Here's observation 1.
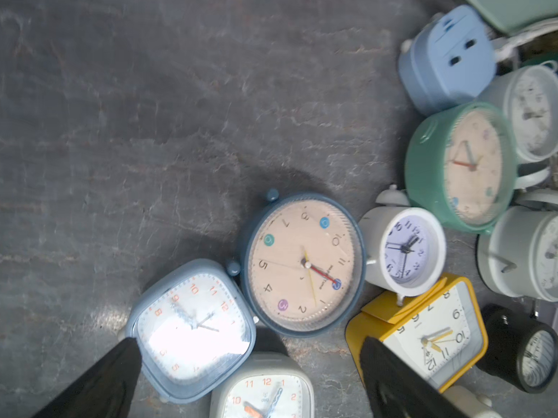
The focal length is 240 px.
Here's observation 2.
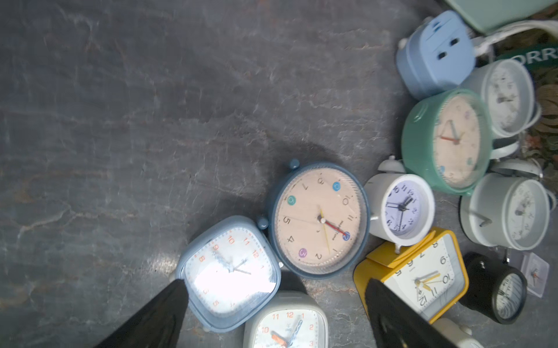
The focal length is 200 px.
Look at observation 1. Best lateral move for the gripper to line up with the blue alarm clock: right.
